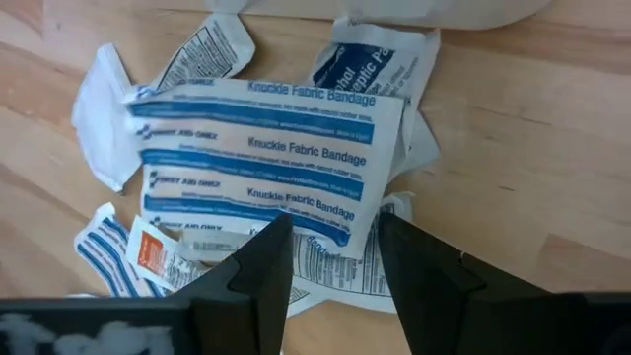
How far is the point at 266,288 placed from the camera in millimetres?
65

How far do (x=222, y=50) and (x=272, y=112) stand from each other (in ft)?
0.11

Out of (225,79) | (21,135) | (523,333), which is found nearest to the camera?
(523,333)

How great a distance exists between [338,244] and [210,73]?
3.29 inches

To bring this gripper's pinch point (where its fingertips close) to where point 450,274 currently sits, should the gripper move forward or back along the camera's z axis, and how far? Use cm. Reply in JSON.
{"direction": "back", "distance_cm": 4.2}

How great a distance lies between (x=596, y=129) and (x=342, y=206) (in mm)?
74

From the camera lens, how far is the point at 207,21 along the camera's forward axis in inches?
5.01

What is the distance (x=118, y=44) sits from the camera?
0.16m

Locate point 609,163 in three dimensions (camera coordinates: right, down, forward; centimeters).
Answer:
(7.9, -0.4, 8.4)

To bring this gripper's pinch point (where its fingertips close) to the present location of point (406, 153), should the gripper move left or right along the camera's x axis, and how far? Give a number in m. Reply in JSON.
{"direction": "right", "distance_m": 0.019}

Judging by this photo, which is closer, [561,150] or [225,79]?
[561,150]

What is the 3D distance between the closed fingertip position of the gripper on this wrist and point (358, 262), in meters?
0.02

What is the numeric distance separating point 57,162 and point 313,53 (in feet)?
0.63

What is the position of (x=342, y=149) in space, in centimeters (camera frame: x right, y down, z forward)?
(1.0, -0.9, 10.8)

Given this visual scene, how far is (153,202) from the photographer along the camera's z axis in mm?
150

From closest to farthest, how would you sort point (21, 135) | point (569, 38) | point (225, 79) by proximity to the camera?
point (569, 38) → point (225, 79) → point (21, 135)

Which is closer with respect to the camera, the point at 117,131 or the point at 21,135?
the point at 117,131

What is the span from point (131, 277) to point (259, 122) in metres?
0.14

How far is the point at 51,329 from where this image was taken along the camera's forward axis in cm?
3.3

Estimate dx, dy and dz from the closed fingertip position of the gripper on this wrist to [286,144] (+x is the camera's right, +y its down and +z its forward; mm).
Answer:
(-20, -30, 7)

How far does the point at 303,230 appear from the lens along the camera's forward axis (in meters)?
0.12

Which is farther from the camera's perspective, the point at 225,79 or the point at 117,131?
the point at 117,131

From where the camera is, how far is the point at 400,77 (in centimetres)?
9.8

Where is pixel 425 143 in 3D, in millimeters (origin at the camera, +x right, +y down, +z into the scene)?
(35, -11, 102)

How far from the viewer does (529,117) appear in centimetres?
9.0

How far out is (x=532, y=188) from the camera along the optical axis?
93 millimetres
